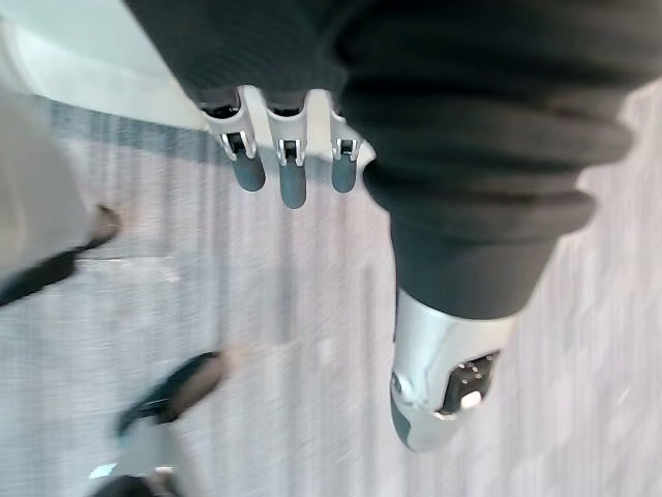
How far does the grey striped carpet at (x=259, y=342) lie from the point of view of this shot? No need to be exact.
585 mm
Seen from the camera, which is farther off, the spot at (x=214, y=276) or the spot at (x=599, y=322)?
The spot at (x=599, y=322)
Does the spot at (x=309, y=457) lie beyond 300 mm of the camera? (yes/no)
Yes
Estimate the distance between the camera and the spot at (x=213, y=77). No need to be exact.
56 mm
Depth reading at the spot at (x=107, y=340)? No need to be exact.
488 mm
